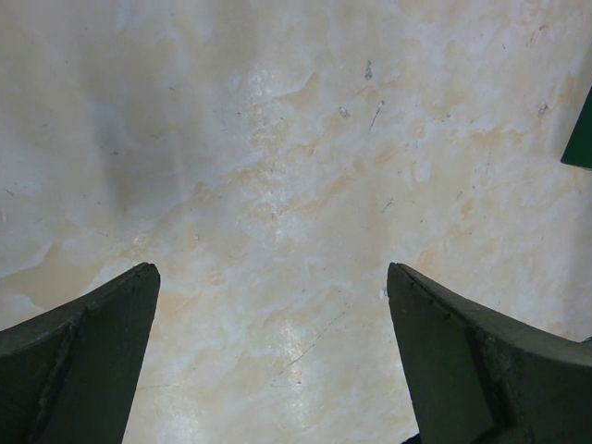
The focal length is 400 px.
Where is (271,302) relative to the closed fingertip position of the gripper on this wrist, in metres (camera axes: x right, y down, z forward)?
(-0.005, 0.028, 0.089)

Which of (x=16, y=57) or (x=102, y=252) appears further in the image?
(x=102, y=252)

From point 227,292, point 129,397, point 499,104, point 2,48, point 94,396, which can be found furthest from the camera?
point 499,104

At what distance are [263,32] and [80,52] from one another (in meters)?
0.080

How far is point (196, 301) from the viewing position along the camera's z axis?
21.4 centimetres

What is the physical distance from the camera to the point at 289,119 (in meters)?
0.204

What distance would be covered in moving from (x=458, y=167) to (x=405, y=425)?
225 millimetres

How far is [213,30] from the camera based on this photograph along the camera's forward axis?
173 millimetres

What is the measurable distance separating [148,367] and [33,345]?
0.510 feet

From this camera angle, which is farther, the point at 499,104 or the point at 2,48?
the point at 499,104

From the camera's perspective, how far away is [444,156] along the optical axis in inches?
10.34

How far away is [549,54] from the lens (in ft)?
0.907

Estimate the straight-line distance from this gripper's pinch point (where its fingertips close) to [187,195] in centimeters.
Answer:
7.0

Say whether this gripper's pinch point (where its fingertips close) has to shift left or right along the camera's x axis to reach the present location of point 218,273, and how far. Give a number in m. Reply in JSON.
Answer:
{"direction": "left", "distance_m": 0.033}

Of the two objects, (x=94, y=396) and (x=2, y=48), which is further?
(x=2, y=48)

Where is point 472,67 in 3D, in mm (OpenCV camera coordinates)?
(107, -94, 249)

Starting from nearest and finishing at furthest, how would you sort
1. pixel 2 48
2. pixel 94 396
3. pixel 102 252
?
pixel 94 396
pixel 2 48
pixel 102 252

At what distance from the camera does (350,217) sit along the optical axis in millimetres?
244

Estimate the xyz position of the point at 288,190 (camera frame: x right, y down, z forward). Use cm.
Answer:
(-0.5, -1.7, 21.7)

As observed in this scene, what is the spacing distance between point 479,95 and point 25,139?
0.253 m

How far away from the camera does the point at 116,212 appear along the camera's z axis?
0.179m

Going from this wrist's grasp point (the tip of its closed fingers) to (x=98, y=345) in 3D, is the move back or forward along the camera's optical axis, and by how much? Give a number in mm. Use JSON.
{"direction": "back", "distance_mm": 52}

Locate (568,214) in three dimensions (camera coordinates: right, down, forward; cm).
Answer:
(23.1, -0.7, 35.2)

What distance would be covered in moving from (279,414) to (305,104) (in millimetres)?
205

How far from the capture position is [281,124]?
20.3 cm

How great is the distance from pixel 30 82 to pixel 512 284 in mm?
366

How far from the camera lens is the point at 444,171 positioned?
0.267 meters
